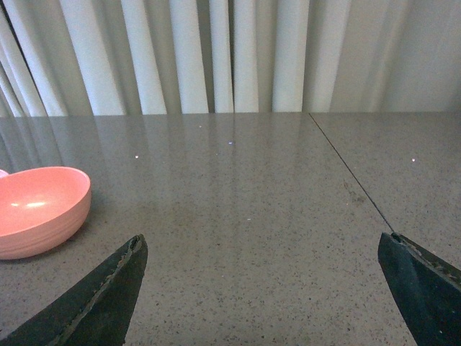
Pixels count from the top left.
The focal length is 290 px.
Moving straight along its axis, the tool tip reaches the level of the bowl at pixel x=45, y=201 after 22.4 cm.
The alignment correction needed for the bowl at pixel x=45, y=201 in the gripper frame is 24.7 cm left and 14.1 cm down.
